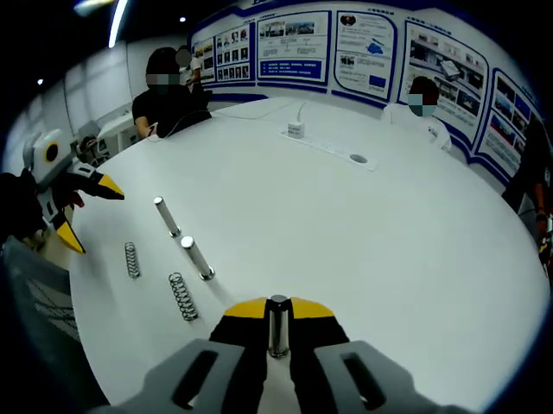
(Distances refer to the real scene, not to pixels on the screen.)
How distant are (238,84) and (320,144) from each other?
2985mm

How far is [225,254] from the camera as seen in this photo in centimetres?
19.3

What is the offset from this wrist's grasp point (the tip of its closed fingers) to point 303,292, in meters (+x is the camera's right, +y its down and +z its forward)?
(0.019, 0.014, 0.037)

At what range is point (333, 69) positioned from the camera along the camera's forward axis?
1489 mm

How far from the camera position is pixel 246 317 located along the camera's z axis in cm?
7.6

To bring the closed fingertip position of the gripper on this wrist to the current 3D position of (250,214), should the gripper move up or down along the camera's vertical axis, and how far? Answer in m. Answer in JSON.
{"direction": "up", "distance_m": 0.061}

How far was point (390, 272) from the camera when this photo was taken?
17.5 centimetres

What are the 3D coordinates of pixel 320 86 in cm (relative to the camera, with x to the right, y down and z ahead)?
(49.3, -150.4, 174.2)

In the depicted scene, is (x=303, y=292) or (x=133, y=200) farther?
(x=133, y=200)

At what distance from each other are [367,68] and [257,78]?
162.8 centimetres

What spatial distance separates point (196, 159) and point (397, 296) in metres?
0.42

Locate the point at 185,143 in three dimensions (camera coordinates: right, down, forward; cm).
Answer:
(-25.9, -19.3, 43.0)

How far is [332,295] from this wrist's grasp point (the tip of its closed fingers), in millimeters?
62

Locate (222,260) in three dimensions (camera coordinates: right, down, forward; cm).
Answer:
(-6.2, 5.1, 18.7)

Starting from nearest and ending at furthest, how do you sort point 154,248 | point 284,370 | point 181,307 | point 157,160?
point 284,370, point 181,307, point 154,248, point 157,160

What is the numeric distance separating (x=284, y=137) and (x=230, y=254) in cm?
34.6

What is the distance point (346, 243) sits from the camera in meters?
0.20

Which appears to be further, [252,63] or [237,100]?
[237,100]

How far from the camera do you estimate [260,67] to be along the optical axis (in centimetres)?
202.6

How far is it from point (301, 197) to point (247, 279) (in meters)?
0.14

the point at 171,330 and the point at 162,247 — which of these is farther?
the point at 162,247

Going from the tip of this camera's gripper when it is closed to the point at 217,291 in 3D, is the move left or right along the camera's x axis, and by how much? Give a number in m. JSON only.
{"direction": "left", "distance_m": 0.065}

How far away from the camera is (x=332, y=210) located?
246 mm

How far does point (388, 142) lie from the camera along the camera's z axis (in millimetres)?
480

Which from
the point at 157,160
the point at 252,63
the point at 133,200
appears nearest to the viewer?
the point at 133,200

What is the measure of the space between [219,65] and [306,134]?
336.5 centimetres

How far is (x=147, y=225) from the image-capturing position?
21.8 centimetres
